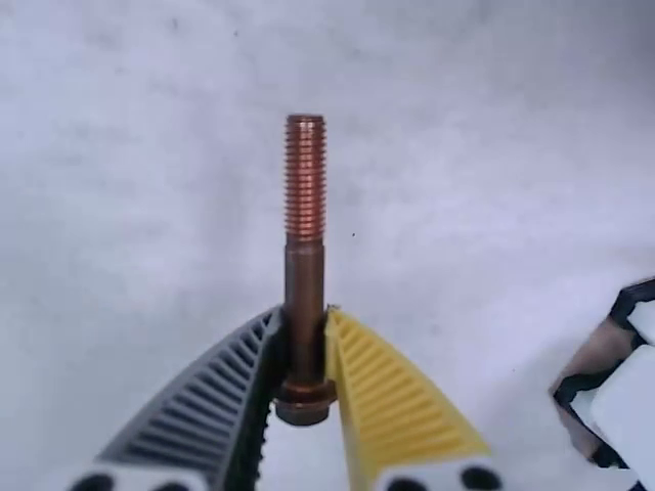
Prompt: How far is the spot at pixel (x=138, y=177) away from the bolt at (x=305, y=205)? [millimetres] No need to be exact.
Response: ~73 millimeters

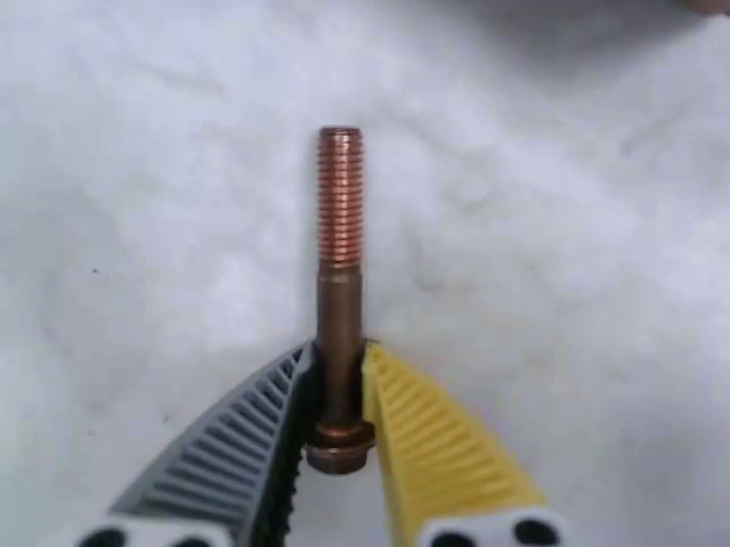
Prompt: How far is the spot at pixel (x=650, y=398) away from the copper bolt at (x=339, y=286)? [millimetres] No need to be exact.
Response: ~92 millimeters

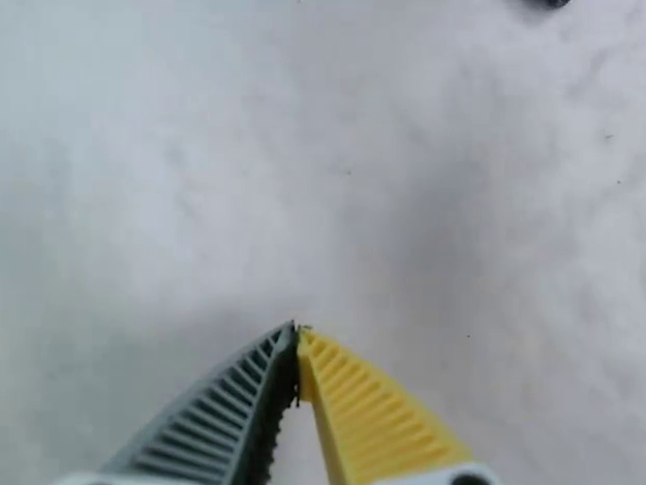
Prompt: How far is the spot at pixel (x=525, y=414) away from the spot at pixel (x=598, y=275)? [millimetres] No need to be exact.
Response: ~48 millimeters

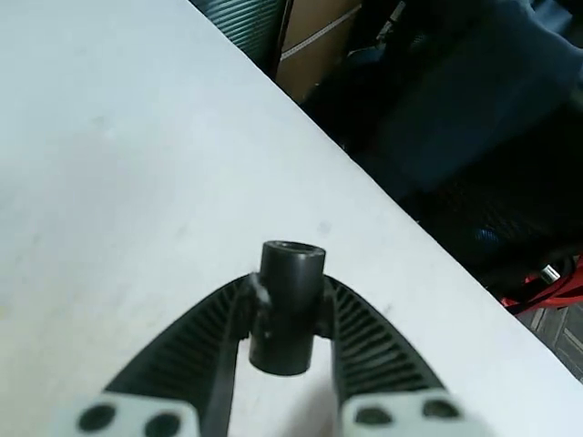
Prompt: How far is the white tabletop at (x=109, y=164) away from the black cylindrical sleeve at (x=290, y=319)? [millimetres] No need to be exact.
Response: ~320 millimeters

